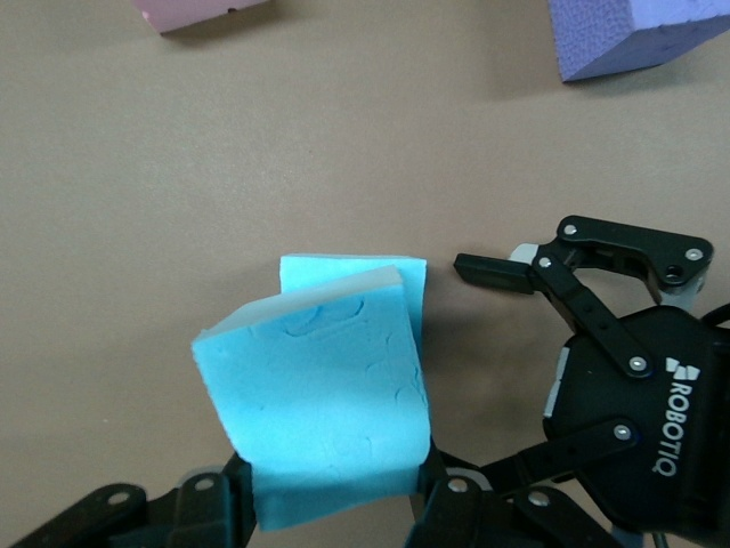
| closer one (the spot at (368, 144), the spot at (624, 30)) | the spot at (624, 30) |
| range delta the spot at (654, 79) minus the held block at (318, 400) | 11.4 centimetres |
